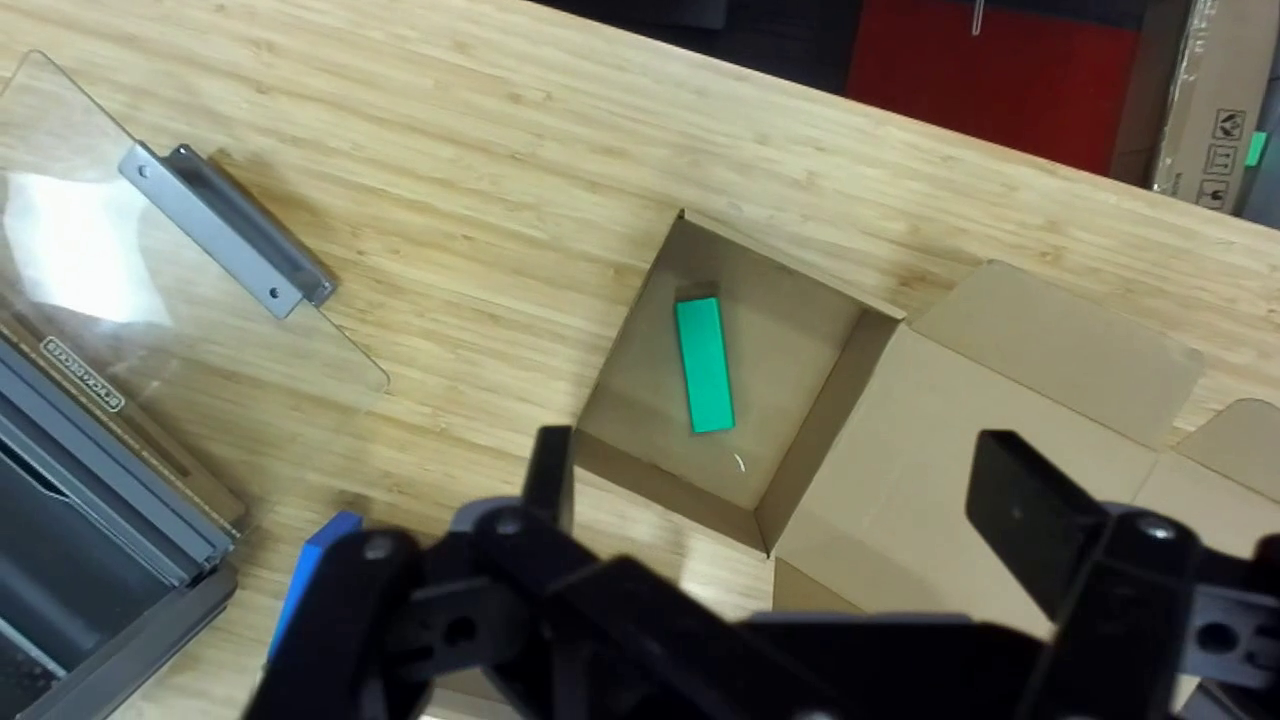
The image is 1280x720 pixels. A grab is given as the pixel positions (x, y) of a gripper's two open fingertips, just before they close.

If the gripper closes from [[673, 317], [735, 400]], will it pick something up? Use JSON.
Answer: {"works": false, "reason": "too_narrow"}

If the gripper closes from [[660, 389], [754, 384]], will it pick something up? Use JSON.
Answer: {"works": true}

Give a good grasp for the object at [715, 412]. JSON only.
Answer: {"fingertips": [[651, 359], [757, 359]]}

